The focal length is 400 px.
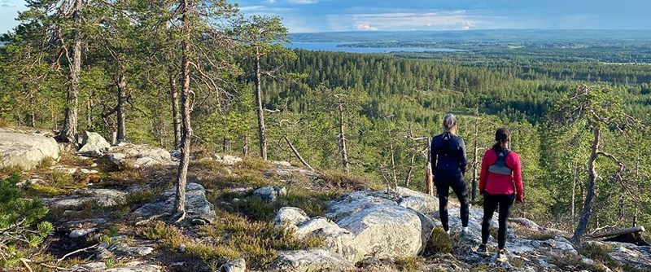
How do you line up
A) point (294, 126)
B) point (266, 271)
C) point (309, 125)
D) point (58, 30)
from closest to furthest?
point (266, 271)
point (58, 30)
point (294, 126)
point (309, 125)

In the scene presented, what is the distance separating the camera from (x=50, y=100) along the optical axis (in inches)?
876

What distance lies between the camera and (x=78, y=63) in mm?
16469

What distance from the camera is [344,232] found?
7336 millimetres

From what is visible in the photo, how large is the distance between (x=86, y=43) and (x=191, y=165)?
7.41 m

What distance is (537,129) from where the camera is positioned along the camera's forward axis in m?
61.0

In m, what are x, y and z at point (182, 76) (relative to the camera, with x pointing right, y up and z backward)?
(-2.72, 1.14, -7.58)

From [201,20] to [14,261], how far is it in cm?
498

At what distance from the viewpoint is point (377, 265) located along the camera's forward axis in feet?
22.9

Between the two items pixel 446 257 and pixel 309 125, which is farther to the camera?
pixel 309 125

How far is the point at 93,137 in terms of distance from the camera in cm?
1656

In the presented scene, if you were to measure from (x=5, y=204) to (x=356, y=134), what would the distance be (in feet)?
114

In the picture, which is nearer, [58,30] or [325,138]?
[58,30]

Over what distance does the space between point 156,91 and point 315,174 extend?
9.95 meters

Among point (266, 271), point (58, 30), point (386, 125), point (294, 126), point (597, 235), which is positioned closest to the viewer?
point (266, 271)

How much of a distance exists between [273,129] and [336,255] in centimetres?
2944

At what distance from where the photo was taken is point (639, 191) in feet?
47.4

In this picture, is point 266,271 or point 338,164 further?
point 338,164

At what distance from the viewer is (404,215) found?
8.02 metres

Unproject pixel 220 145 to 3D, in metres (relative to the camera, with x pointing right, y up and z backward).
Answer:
(-12.00, -1.07, -45.66)

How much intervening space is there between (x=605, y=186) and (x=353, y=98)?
18.9 m

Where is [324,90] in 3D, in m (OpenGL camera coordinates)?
(-0.11, 4.00, -35.22)

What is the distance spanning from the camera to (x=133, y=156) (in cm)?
1473
